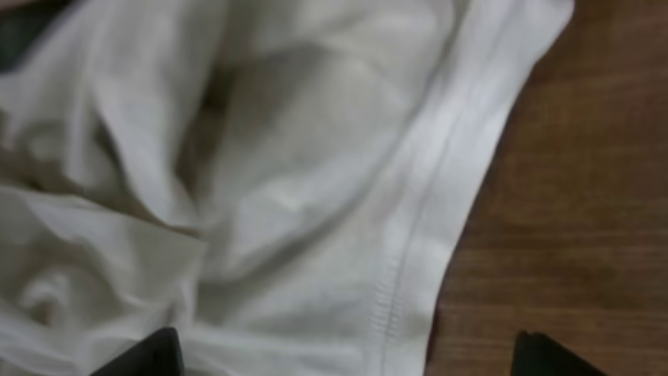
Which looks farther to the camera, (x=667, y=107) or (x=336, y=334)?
(x=336, y=334)

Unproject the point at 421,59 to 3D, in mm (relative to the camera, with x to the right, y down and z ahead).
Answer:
(22, -31, 114)

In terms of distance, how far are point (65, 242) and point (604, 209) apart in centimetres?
15.6

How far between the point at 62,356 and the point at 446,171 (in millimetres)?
128

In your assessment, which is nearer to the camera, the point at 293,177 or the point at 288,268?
the point at 293,177

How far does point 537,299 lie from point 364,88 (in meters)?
0.080

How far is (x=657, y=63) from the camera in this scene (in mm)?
104

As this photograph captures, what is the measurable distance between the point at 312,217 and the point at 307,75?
0.046 m

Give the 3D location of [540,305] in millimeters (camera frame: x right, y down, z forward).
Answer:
(61, 35, 137)

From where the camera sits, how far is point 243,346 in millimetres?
177

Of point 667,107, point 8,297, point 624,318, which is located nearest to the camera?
point 667,107

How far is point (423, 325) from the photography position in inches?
6.06

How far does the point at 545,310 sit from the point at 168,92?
121 mm

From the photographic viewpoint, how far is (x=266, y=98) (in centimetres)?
13.1

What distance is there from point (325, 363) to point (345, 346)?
13 mm

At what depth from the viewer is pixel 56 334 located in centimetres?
14.6

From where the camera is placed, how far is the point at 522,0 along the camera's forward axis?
10.2cm

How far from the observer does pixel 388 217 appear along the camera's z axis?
0.144 metres

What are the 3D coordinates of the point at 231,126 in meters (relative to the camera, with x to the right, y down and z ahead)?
(-0.029, -0.018, 0.136)

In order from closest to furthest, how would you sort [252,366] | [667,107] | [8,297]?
[667,107] < [8,297] < [252,366]

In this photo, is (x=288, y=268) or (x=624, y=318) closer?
(x=624, y=318)

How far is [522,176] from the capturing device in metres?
0.125

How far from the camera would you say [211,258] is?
0.546 feet
